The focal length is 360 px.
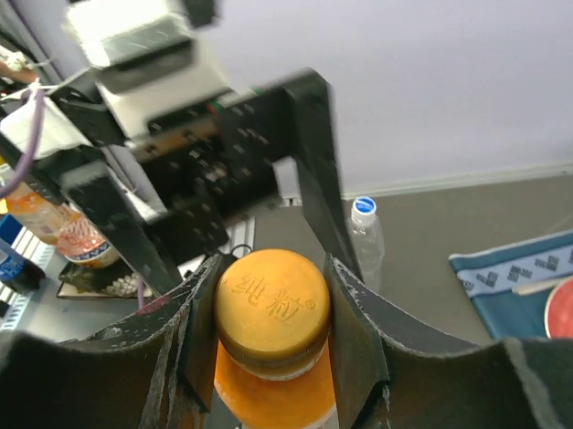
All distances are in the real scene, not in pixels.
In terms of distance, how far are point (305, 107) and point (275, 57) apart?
1.582ft

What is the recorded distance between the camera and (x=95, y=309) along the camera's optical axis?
2.221ft

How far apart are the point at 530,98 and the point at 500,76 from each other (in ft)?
0.286

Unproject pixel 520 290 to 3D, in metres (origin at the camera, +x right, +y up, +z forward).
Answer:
(0.377, -0.123, 0.573)

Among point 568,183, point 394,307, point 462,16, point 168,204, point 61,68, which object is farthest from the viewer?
point 568,183

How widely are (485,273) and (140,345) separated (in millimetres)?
653

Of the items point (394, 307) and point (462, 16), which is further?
point (462, 16)

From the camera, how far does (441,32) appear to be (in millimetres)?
577

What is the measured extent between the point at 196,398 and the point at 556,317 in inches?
23.92

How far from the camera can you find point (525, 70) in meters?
0.626

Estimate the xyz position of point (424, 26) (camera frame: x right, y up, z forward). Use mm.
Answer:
(221, 301, 571)

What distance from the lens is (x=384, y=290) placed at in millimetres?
617

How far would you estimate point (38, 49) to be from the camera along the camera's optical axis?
584 millimetres

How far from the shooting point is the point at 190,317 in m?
0.088

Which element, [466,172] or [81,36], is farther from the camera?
[466,172]

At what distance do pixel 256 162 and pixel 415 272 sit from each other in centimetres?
50.5

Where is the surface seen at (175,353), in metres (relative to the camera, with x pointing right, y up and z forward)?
(-0.023, -0.029, 0.073)

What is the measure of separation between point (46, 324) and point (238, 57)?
2.019 ft

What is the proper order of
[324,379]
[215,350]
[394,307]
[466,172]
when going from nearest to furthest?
[394,307], [215,350], [324,379], [466,172]

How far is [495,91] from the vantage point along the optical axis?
0.656 m

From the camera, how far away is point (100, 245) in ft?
2.176

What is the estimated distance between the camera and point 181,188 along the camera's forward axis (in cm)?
21.0

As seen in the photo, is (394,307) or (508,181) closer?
(394,307)
